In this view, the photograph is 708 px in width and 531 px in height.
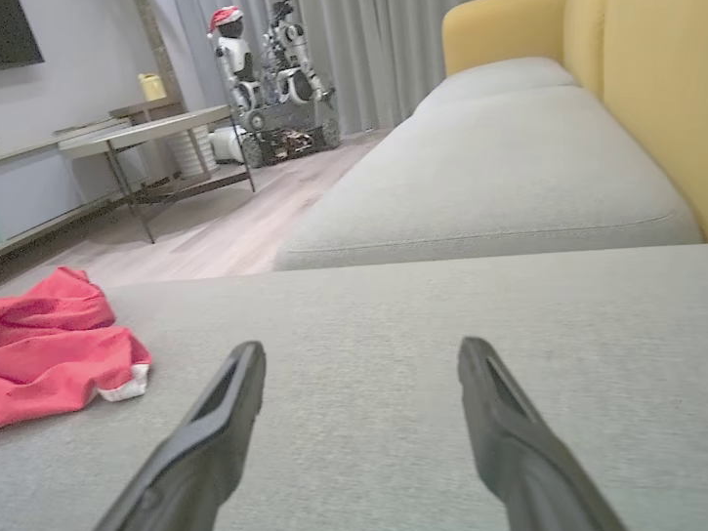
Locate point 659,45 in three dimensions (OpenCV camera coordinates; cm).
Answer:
(48.3, -34.7, 78.3)

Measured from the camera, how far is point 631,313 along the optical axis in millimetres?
293

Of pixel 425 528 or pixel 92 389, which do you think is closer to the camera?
pixel 425 528

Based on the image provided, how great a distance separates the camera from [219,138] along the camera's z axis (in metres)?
3.636

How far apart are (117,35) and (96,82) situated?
1.418ft

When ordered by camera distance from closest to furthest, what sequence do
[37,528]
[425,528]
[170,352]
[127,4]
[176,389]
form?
[425,528], [37,528], [176,389], [170,352], [127,4]

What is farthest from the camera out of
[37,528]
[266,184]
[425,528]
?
[266,184]

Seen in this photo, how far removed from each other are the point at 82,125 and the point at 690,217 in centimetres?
309.6

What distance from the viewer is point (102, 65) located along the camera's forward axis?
304.9cm

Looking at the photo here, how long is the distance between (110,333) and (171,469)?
335 mm

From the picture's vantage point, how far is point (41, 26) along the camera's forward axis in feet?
8.794

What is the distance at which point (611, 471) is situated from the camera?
7.58 inches

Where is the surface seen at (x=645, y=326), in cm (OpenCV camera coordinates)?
(17.1, 3.6, 27.6)

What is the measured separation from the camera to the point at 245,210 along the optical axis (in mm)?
2384

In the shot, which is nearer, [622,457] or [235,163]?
[622,457]

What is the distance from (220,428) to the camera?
3.12 inches

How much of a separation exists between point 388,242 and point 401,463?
437 millimetres

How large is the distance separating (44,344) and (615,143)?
0.826 meters

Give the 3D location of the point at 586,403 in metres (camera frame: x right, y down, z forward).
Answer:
(0.115, 0.068, 0.230)

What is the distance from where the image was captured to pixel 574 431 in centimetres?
21.6

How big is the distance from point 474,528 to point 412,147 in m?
0.877

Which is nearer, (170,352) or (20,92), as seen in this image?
(170,352)

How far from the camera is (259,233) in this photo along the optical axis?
199.1 centimetres
